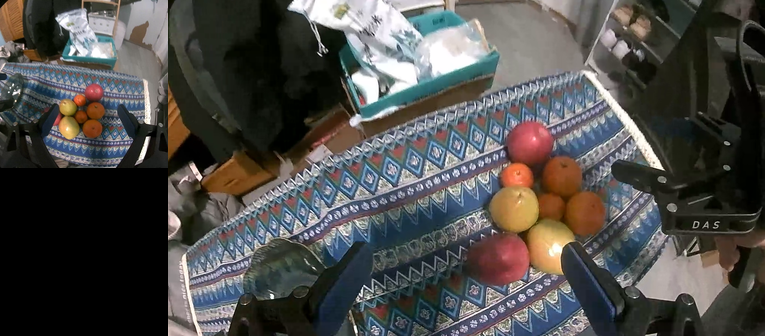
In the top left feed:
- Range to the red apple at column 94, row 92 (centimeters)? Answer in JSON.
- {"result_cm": 28.1}
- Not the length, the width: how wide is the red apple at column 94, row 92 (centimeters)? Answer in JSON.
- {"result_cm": 7.1}
